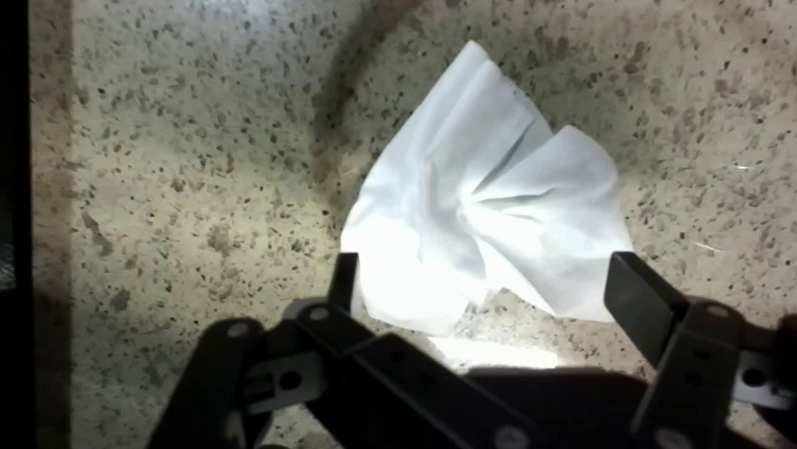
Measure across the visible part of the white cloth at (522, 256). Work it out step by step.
Real span ≈ 12.2 cm
Edges: (384, 149), (603, 320)
Span in pixels = √((603 − 384)² + (320 − 149)²) = 278 px
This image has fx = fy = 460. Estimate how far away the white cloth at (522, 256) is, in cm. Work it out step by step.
Distance from the camera = focal length × real span / span in pixels = 460 × 12.2 / 278 = 20.2 cm
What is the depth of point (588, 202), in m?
0.188
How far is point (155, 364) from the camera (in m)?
0.223
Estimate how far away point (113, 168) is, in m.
0.206
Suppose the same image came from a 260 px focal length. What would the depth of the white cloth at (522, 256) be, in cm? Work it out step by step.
Distance from the camera = focal length × real span / span in pixels = 260 × 12.2 / 278 = 11.4 cm
